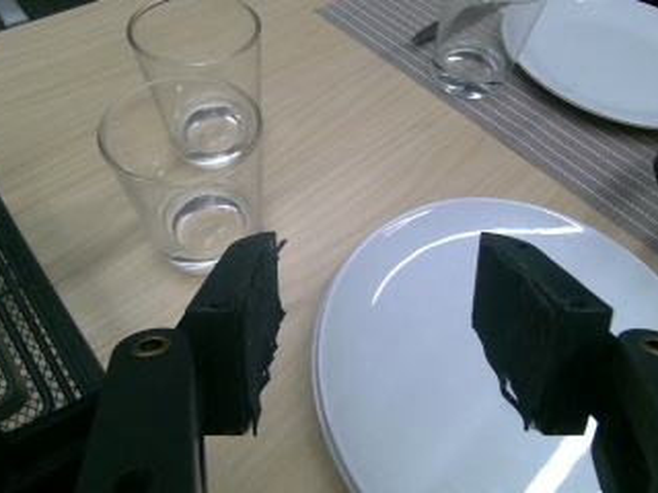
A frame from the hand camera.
Calculate the distance from the surface at (634, 385) to the surface at (247, 280). No need to be exact.
6 cm.

What depth would a depth sensor at the camera report for the surface at (247, 280)? No need to be exact.
8 cm.

How far off is the surface at (498, 202) from whoever took this picture? No need to be exact.
27 cm.

Which has the larger distance to the camera, the surface at (634, 385) or the surface at (539, 266)?
The surface at (539, 266).

Kindly provide the distance between the surface at (539, 266) and the surface at (498, 202). No need to be exact.
20 cm.

